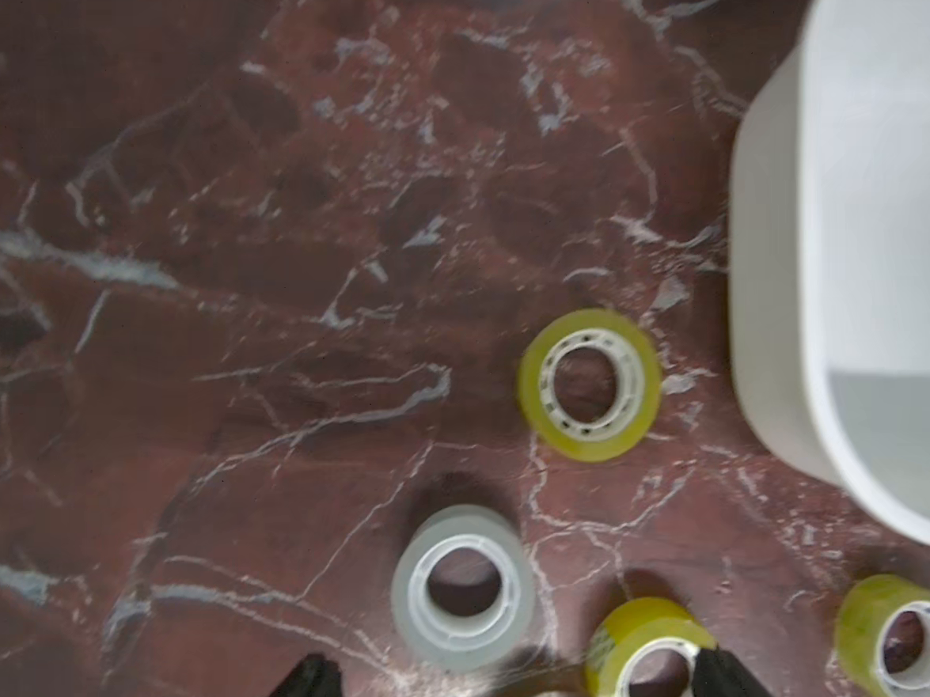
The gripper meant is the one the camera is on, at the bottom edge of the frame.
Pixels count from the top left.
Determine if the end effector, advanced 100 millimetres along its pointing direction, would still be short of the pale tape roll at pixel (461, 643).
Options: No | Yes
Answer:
No
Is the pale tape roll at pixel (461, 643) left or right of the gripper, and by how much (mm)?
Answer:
18 millimetres to the left
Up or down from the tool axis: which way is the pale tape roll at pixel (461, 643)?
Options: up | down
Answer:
down
